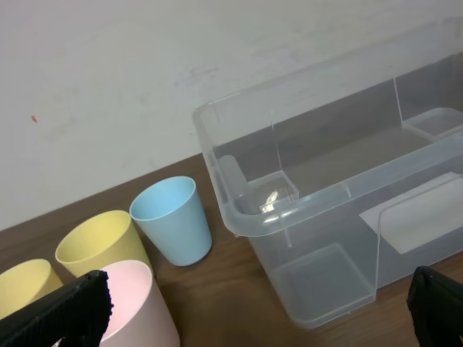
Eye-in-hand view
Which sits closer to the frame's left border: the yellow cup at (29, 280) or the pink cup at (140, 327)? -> The yellow cup
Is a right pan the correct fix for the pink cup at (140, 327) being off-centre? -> No
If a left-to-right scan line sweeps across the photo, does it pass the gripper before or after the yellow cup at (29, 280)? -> After
